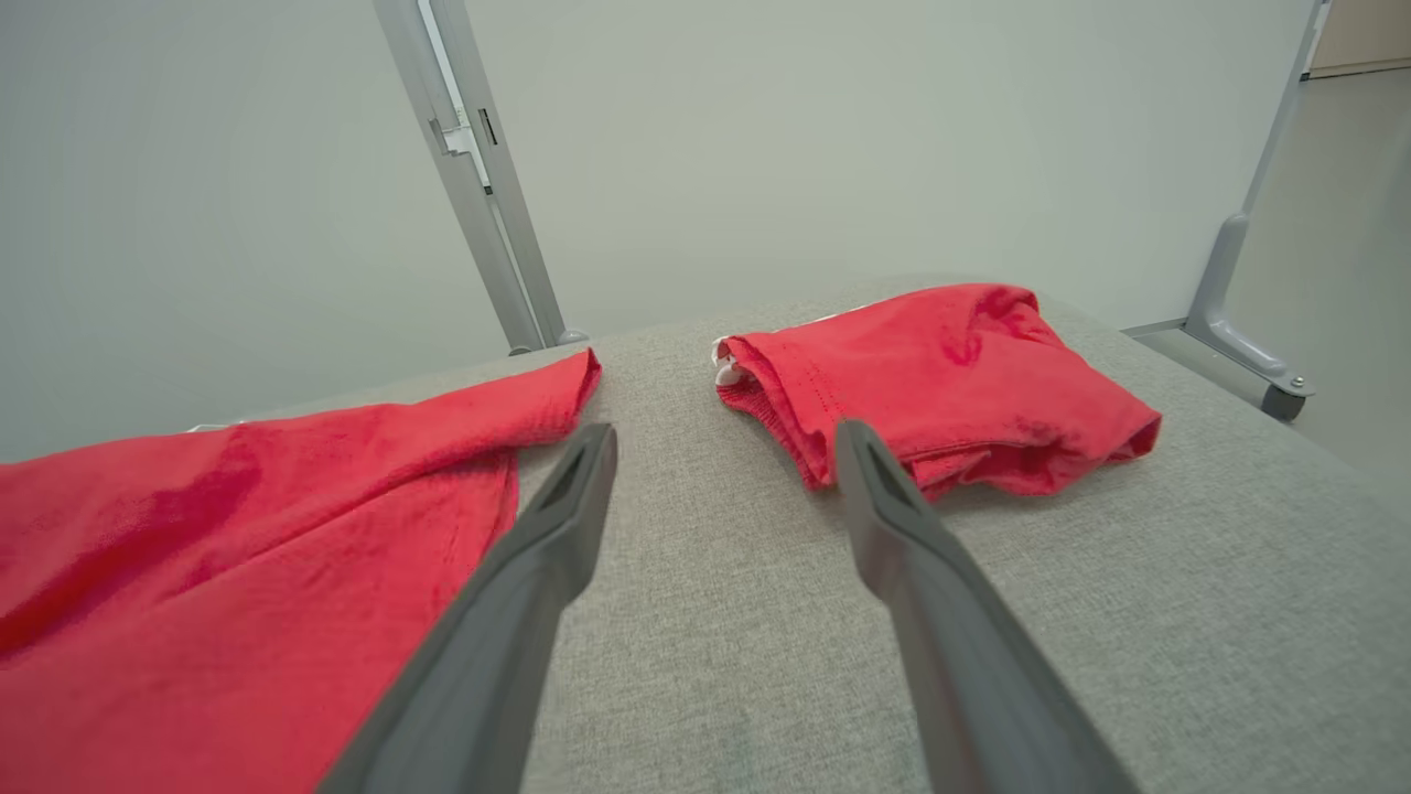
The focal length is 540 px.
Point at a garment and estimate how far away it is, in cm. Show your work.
Pixel: (943, 365)
Edges: (720, 395), (1121, 387)
Size in the image = √((1121 - 720)² + (395 - 387)²) = 401 px
Physical size ≈ 17.6 cm
Distance = focal length · physical size / size in the image = 540 · 17.6 / 401 = 23.7 cm
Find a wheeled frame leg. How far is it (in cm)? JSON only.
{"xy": [1207, 326], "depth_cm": 81.4}
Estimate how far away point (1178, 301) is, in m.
0.828
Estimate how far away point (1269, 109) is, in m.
0.675
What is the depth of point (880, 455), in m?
0.094
